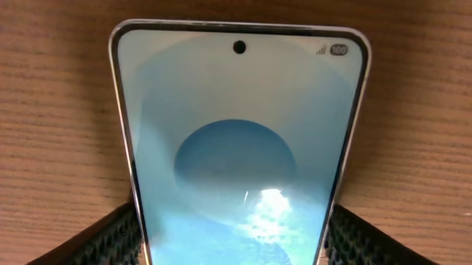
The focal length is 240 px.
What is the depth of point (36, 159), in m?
0.086
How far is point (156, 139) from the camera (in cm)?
7.5
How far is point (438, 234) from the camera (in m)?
0.102
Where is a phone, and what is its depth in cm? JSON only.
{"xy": [240, 91], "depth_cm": 6.9}
